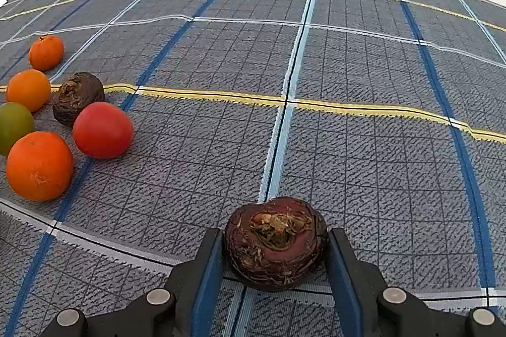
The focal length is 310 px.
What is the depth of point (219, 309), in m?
0.109
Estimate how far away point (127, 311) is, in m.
0.068
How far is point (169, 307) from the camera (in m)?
0.072
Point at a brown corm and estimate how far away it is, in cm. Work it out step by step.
Pixel: (275, 243)
Edges: (226, 256), (327, 233)
Apparent size = sqrt((327 - 226)^2 + (256 - 233)^2) = 104 px
True size: about 3.8 cm
Distance from the camera = focal length * true size / apparent size = 310 * 3.8 / 104 = 11.3 cm
